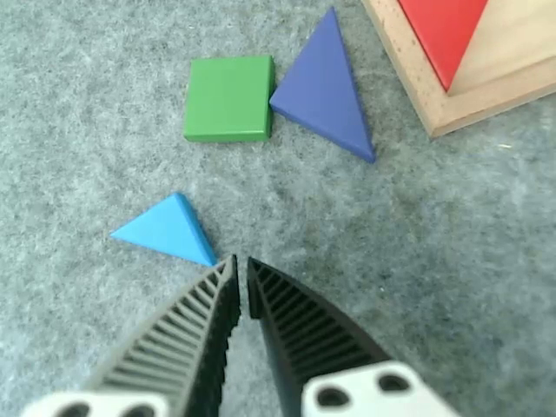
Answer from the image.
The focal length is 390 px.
If we moved the small light blue triangle near x=166, y=229 instead of the camera, which way sideways would it need to go to be horizontally centred in the photo? Return JSON.
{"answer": "right"}
Relative to the small light blue triangle near x=166, y=229, is the green square up or down in the image? Return JSON.
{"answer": "up"}
Is the green square to the right of the dark blue triangle near x=326, y=87 or to the left of it, in the image? Return JSON.
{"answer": "left"}
Picture-wise, does getting the small light blue triangle near x=166, y=229 to the dark blue triangle near x=326, y=87 require moving it down or up? Return JSON.
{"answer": "up"}
